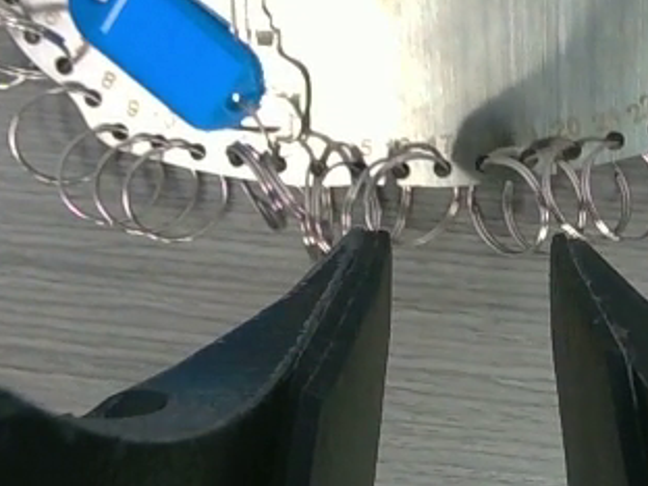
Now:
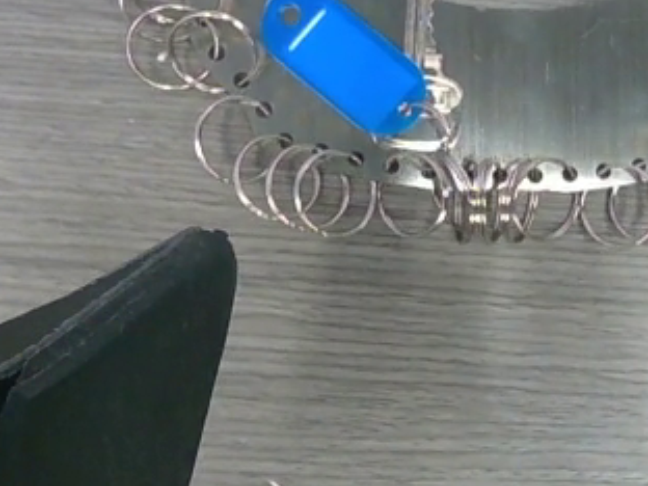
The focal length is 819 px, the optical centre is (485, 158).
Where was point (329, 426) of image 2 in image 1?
hidden
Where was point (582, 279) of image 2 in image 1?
[466, 284]
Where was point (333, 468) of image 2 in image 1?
hidden
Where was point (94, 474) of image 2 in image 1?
on the gripper
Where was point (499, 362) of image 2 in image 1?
hidden
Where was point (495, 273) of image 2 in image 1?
hidden
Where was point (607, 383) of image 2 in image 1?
[496, 392]
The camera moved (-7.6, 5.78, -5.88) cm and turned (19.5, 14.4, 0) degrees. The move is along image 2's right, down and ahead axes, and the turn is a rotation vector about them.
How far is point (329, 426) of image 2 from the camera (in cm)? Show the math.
Match in image 1: hidden, so can't triangulate
Depth by eye ≈ 21.0 cm
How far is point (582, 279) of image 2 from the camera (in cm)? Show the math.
Match in image 1: (466, 284)
Lens distortion: small
Corrected for the turn = (466, 284) rotated by (-19.5, -14.4, 0) degrees = (236, 612)
Disparity in x = 236 - 582 = -346 px
Pixels from centre = 236 - 485 = -249 px
Depth = (focal length × move right - pixels from centre × move ahead) / disparity = (819 × (-7.6) - (-249) × (-5.88)) / (-346) = (-6224.4 - 1464.12) / (-346) = -7688.52 / (-346) = 22.2 cm
